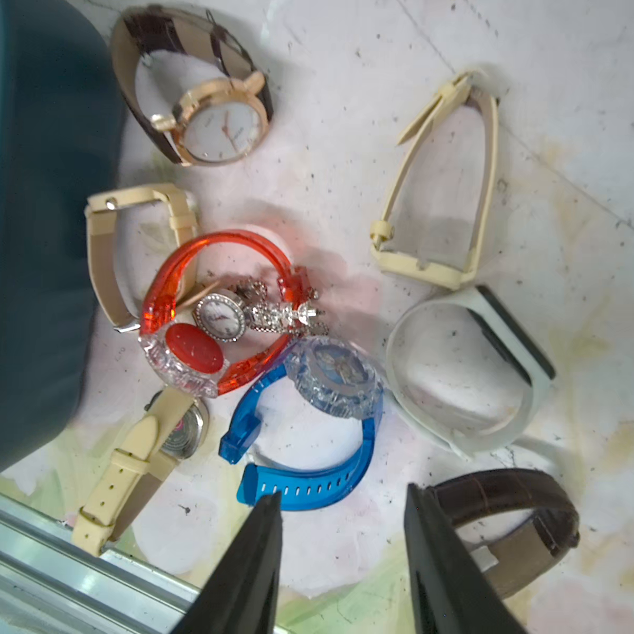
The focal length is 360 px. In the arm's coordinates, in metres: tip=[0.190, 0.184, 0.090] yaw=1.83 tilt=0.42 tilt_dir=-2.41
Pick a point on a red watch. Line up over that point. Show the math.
Red watch: at (160, 311)
Where the gripper would land: (369, 421)
Offset right in the image ≈ -0.094 m
Offset up in the image ≈ 0.044 m
Image right, in the arm's axes = (cos(yaw), sin(yaw)) = (cos(1.83), sin(1.83)) = (-0.256, 0.967)
Image up, in the arm's axes = (-sin(yaw), cos(yaw)) = (-0.967, -0.256)
Move = offset right * image right + offset up * image up = -0.094 * (-0.256, 0.967) + 0.044 * (-0.967, -0.256) = (-0.018, -0.102) m
Goal = tip + move = (0.190, 0.184) + (-0.018, -0.102) = (0.172, 0.082) m
Length of the move = sqrt((-0.018)^2 + (-0.102)^2) = 0.104 m
Lined up to begin with (within 0.02 m)? 0.104 >= 0.02, so no
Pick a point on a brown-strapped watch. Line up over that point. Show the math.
Brown-strapped watch: at (216, 124)
Where the gripper would land: (369, 421)
Offset right in the image ≈ -0.063 m
Offset up in the image ≈ 0.115 m
Image right, in the arm's axes = (cos(yaw), sin(yaw)) = (cos(1.83), sin(1.83)) = (-0.256, 0.967)
Image up, in the arm's axes = (-sin(yaw), cos(yaw)) = (-0.967, -0.256)
Move = offset right * image right + offset up * image up = -0.063 * (-0.256, 0.967) + 0.115 * (-0.967, -0.256) = (-0.095, -0.090) m
Goal = tip + move = (0.190, 0.184) + (-0.095, -0.090) = (0.095, 0.094) m
Length of the move = sqrt((-0.095)^2 + (-0.090)^2) = 0.131 m
Lined up to begin with (within 0.02 m)? 0.131 >= 0.02, so no
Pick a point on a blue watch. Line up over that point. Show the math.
Blue watch: at (332, 373)
Where the gripper would land: (369, 421)
Offset right in the image ≈ -0.014 m
Offset up in the image ≈ 0.022 m
Image right, in the arm's axes = (cos(yaw), sin(yaw)) = (cos(1.83), sin(1.83)) = (-0.256, 0.967)
Image up, in the arm's axes = (-sin(yaw), cos(yaw)) = (-0.967, -0.256)
Move = offset right * image right + offset up * image up = -0.014 * (-0.256, 0.967) + 0.022 * (-0.967, -0.256) = (-0.018, -0.019) m
Goal = tip + move = (0.190, 0.184) + (-0.018, -0.019) = (0.172, 0.165) m
Length of the move = sqrt((-0.018)^2 + (-0.019)^2) = 0.026 m
Lined up to begin with (within 0.02 m)? 0.026 >= 0.02, so no
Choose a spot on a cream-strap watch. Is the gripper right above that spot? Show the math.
Cream-strap watch: at (459, 93)
Where the gripper would land: (369, 421)
Offset right in the image ≈ 0.033 m
Offset up in the image ≈ 0.124 m
Image right, in the arm's axes = (cos(yaw), sin(yaw)) = (cos(1.83), sin(1.83)) = (-0.256, 0.967)
Image up, in the arm's axes = (-sin(yaw), cos(yaw)) = (-0.967, -0.256)
Move = offset right * image right + offset up * image up = 0.033 * (-0.256, 0.967) + 0.124 * (-0.967, -0.256) = (-0.128, 0.000) m
Goal = tip + move = (0.190, 0.184) + (-0.128, 0.000) = (0.062, 0.184) m
Length of the move = sqrt((-0.128)^2 + 0.000^2) = 0.128 m
Lined up (within 0.02 m)? 0.128 >= 0.02, so no
